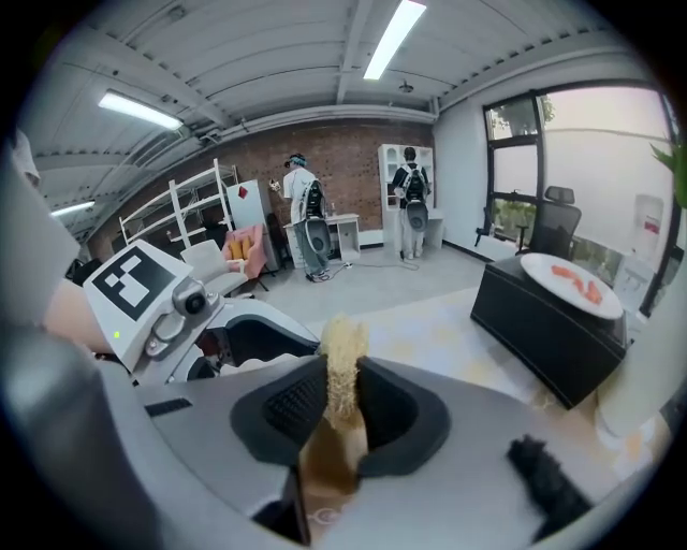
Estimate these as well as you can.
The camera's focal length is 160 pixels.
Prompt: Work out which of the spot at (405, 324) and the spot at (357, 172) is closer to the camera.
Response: the spot at (405, 324)

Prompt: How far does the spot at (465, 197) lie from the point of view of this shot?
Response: about 250 cm

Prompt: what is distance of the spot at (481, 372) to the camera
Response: about 15 cm

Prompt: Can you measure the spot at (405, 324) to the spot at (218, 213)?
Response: about 379 cm

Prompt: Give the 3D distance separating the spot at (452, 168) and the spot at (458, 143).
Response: about 51 cm

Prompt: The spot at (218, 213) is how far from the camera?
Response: about 261 cm

